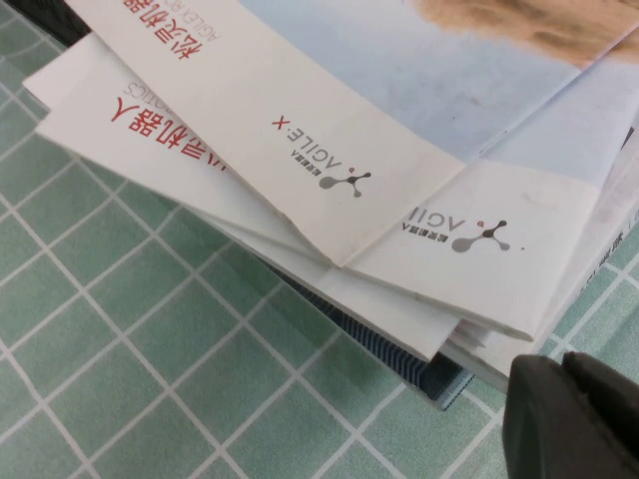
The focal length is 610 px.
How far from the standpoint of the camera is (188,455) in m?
0.288

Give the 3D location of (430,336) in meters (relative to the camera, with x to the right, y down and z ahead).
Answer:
(0.032, 0.026, 0.177)

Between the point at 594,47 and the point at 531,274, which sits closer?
the point at 531,274

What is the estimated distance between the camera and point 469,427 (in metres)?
0.282

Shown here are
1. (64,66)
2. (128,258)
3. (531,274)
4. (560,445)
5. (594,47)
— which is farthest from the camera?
(128,258)

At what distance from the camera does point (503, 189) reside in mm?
195

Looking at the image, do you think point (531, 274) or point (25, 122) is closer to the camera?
point (531, 274)

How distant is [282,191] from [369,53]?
72 mm

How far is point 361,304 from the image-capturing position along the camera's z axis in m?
0.187

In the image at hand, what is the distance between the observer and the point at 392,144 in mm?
215

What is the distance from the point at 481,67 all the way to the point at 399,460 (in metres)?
0.173

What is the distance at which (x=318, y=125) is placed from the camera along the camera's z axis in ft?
0.749

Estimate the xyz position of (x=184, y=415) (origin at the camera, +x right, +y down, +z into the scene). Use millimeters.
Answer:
(-67, 82, 298)

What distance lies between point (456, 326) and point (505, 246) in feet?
0.093

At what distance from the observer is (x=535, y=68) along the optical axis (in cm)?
22.2

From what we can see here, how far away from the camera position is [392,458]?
0.278 metres

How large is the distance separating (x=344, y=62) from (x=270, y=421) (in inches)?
6.63

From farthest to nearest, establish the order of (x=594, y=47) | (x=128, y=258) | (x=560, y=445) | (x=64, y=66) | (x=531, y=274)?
1. (x=128, y=258)
2. (x=64, y=66)
3. (x=594, y=47)
4. (x=531, y=274)
5. (x=560, y=445)

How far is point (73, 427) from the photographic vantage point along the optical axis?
30.2 centimetres

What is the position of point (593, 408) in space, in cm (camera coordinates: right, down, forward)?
(4.1, 2.4, 9.1)

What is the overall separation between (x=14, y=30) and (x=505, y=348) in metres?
0.461

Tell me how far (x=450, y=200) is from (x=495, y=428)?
0.136 meters

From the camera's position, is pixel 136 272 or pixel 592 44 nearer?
pixel 592 44
